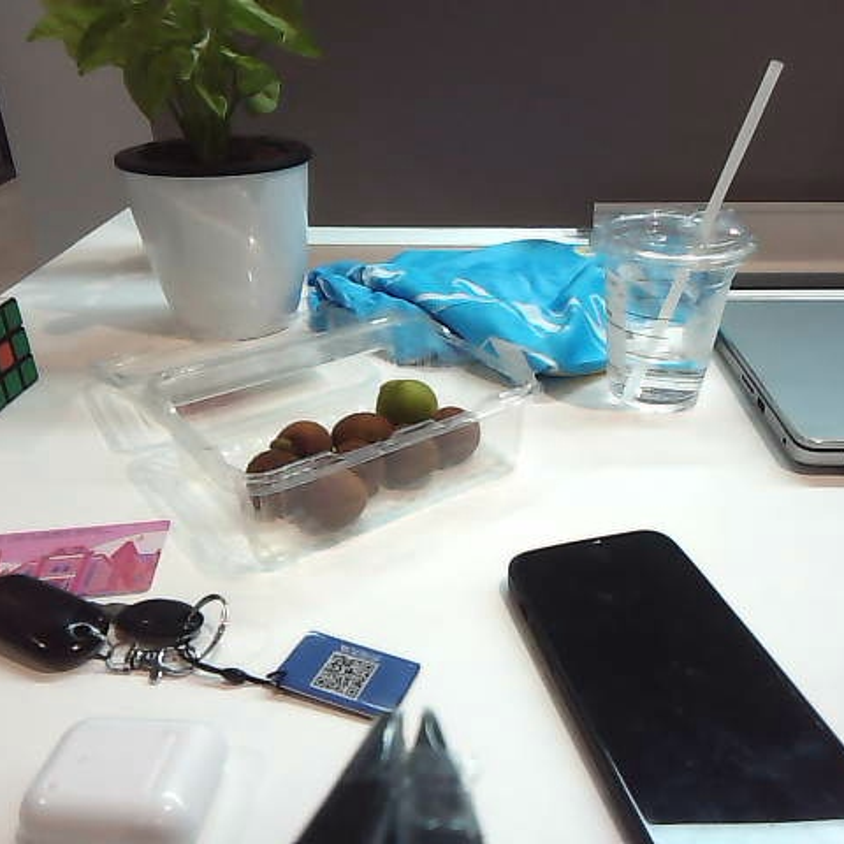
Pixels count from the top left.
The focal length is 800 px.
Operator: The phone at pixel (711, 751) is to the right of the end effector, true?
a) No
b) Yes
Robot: b
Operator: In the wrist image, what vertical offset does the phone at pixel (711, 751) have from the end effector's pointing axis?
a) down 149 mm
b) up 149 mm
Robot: a
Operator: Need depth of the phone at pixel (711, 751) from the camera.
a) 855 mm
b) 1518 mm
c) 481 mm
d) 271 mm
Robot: d
